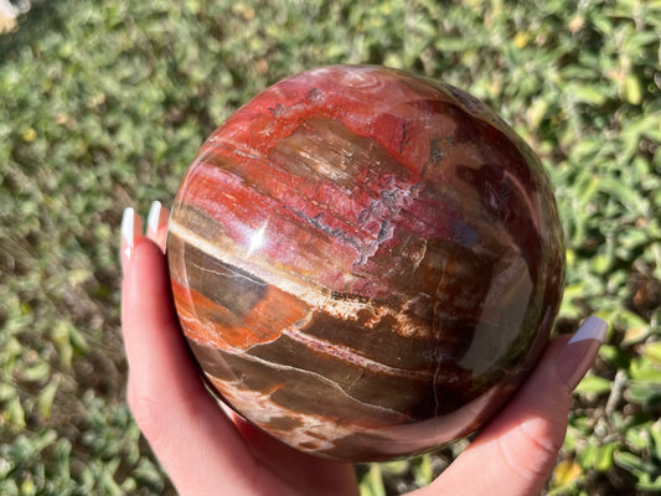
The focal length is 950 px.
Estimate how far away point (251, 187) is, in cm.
26.4
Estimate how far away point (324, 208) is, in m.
0.257
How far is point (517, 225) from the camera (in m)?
0.267
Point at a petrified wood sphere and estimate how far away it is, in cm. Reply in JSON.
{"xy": [365, 263], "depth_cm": 25.4}
